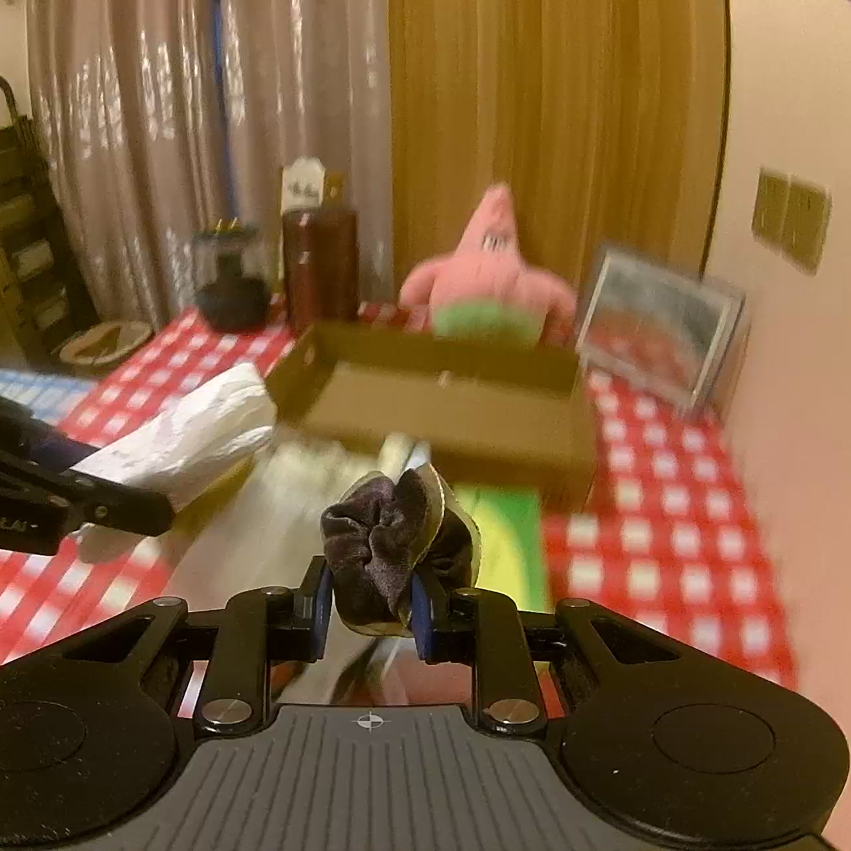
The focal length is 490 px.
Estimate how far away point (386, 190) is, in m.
1.425
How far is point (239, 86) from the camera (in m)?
1.284
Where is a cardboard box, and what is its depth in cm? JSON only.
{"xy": [503, 415], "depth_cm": 54.8}
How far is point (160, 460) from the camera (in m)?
0.184
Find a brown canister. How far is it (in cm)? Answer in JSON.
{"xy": [321, 243], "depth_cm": 61.6}
